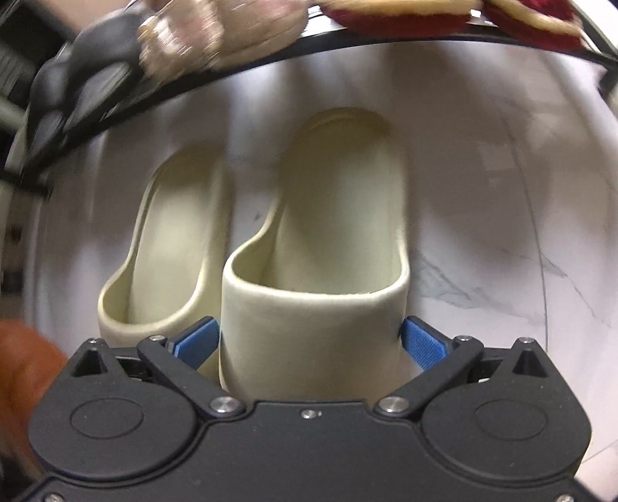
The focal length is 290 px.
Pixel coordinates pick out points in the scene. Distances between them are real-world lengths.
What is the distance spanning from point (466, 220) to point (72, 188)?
0.492 m

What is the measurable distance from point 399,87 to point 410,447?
0.247m

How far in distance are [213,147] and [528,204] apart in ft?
0.860

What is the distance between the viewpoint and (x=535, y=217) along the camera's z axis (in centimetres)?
16.7

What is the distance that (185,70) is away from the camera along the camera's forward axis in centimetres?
17.5

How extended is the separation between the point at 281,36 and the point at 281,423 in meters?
0.207

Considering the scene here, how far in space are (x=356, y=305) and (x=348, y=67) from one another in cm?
21.9

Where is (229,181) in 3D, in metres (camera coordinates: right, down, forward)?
(-0.066, -0.061, 0.212)

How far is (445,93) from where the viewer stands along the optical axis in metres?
0.195

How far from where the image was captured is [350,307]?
0.354ft

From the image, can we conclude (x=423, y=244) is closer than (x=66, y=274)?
Yes

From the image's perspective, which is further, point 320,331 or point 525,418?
point 320,331

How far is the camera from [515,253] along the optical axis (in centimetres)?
16.7

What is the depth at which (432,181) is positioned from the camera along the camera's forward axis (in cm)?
18.6

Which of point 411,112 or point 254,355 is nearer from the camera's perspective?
point 254,355

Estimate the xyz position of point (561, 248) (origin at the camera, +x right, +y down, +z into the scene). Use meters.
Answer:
(0.188, -0.008, 0.159)

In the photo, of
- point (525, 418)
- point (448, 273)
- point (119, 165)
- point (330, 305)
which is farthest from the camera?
point (119, 165)

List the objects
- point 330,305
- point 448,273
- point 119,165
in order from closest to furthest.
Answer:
1. point 330,305
2. point 448,273
3. point 119,165

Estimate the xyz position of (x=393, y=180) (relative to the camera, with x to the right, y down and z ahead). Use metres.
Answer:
(0.053, -0.053, 0.183)

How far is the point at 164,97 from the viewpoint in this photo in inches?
8.84

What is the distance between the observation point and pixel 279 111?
220 millimetres

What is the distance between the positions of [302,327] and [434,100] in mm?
208

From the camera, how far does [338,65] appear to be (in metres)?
0.218
